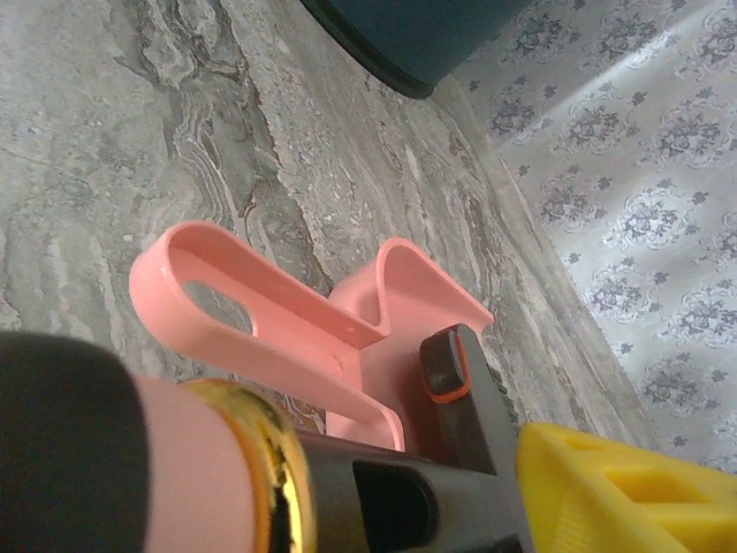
The range from the camera to the spot at pixel (50, 302) is 107 mm.
Seen from the camera, the spot at pixel (78, 90) lies at a depth of 140 mm.
The spot at pixel (586, 151) appears at a camera distance of 485 mm.
